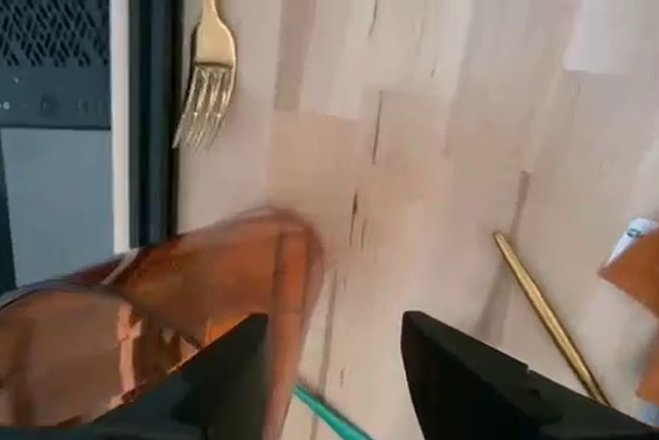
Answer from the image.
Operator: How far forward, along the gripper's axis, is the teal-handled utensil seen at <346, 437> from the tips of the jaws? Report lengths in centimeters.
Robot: roughly 12.9 cm
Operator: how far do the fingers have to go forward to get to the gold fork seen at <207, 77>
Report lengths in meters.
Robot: roughly 0.155 m
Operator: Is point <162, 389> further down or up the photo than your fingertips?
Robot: down
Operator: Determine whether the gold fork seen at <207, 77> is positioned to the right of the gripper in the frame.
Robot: no
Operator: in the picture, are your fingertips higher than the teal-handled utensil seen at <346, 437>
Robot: yes
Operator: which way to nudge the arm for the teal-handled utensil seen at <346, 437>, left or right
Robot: right
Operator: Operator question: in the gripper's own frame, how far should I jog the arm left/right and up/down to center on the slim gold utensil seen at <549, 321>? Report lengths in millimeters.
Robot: right 116 mm, down 53 mm
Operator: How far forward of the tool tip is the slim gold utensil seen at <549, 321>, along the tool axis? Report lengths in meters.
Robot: roughly 0.106 m
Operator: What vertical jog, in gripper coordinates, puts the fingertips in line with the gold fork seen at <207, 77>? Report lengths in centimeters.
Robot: up 6.2 cm
